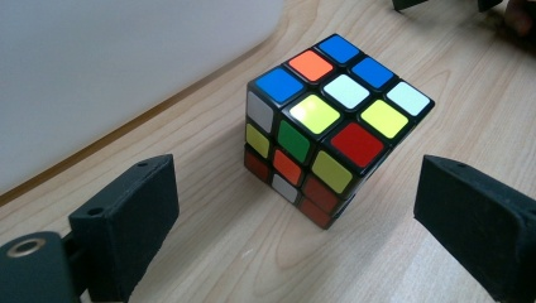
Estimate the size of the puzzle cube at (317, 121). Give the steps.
Real size ~ 7.7 cm
Endpoints: (265, 182), (373, 58)
Size in the image = sqrt((373 - 265)**2 + (182 - 58)**2) = 164 px
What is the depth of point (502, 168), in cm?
16.9
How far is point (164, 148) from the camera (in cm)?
15.1
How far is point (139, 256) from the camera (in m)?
0.071
